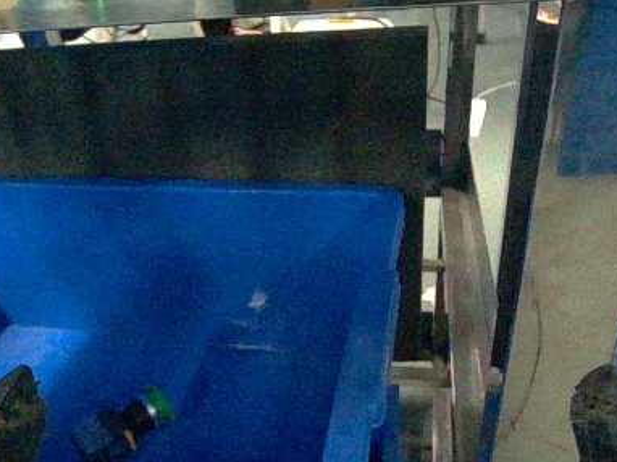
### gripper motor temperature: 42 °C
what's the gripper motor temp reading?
The gripper motor is at 42 °C.

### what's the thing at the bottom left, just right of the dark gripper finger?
It looks like a push button switch with a green cap and a black body.

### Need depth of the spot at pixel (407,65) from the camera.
Somewhere near 46.2 cm.

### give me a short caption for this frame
Wrist camera view into a nearly empty blue bin next to a metal frame.

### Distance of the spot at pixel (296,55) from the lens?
Roughly 47.3 cm from the viewpoint.

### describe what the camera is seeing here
A blue plastic bin with a small green-capped part in it sits beside a metal frame and a dark panel, with gripper fingertips at the lower edges.

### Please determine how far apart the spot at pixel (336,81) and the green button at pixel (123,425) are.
Straight line: 30.6 cm.

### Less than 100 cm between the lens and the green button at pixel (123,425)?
yes

